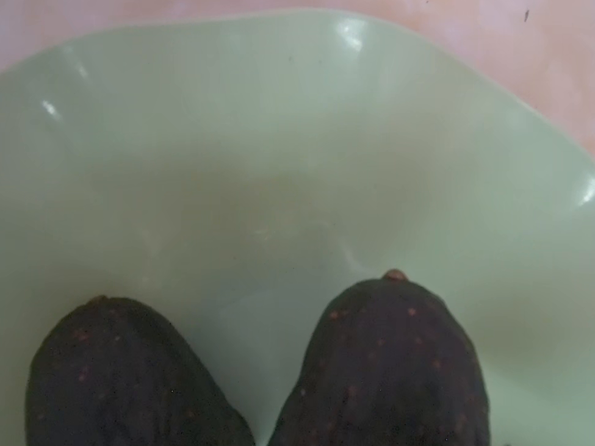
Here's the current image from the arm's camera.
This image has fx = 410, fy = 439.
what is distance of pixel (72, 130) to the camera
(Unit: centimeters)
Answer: 11.0 cm.
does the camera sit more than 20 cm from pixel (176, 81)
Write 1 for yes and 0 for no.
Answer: 0
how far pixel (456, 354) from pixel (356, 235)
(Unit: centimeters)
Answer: 6.8 cm.
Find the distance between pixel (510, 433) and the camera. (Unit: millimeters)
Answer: 127 mm.
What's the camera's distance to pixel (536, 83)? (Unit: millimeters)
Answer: 163 mm.
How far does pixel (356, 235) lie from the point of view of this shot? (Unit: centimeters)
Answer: 14.3 cm.
